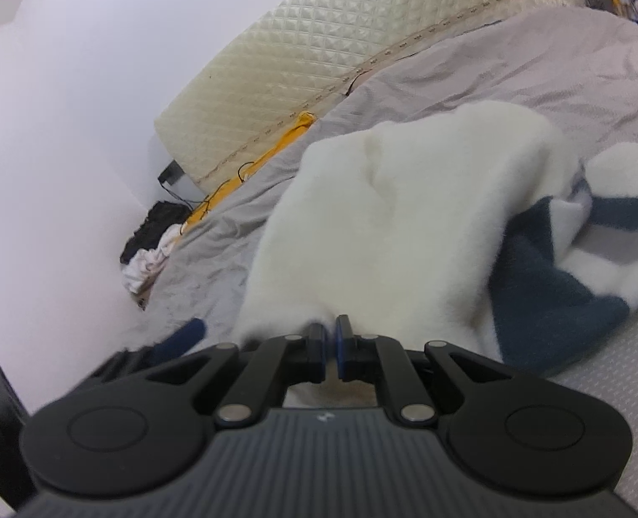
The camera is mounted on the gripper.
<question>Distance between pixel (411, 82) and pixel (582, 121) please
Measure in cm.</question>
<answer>40.6 centimetres</answer>
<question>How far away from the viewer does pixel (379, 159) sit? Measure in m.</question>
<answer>0.337 metres</answer>
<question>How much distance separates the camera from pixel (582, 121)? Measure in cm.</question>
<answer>27.6 centimetres</answer>
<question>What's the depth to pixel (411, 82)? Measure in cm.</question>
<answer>58.9 centimetres</answer>
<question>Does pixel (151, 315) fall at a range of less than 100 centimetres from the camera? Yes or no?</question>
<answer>yes</answer>
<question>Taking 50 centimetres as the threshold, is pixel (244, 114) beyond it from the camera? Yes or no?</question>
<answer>yes</answer>
